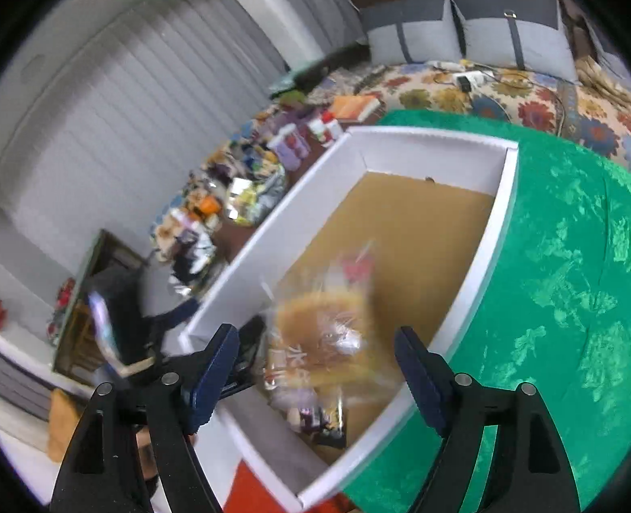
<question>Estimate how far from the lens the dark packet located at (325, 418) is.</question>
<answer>About 25.5 cm</answer>
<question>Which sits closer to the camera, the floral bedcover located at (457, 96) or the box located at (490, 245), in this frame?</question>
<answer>The box</answer>
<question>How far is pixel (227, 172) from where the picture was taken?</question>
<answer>About 94.2 cm</answer>
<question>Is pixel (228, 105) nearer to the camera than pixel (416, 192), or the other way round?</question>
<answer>Pixel (416, 192)</answer>
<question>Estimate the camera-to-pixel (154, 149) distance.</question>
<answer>About 201.8 cm</answer>
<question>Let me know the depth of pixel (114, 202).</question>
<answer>About 197.2 cm</answer>
